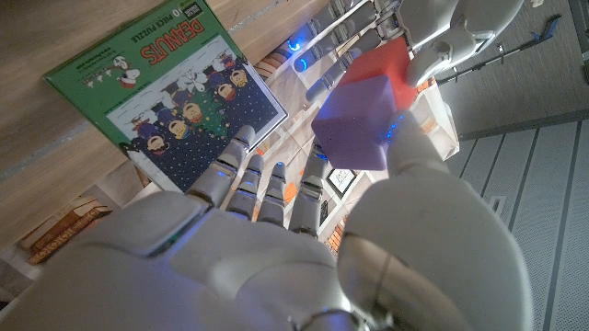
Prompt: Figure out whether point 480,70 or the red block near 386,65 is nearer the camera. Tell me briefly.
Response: The red block near 386,65, I think.

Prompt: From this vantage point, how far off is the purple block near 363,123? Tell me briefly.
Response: Looks like 11.5 cm.

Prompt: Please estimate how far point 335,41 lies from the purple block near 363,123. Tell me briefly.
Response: roughly 13.8 cm

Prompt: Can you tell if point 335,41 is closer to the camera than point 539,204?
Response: Yes.

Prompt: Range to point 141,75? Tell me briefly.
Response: 19.3 cm, roughly.

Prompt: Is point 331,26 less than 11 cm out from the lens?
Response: No.

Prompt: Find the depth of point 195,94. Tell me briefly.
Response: Roughly 21.0 cm from the viewpoint.

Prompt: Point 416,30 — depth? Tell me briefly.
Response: It's about 19.6 cm away.

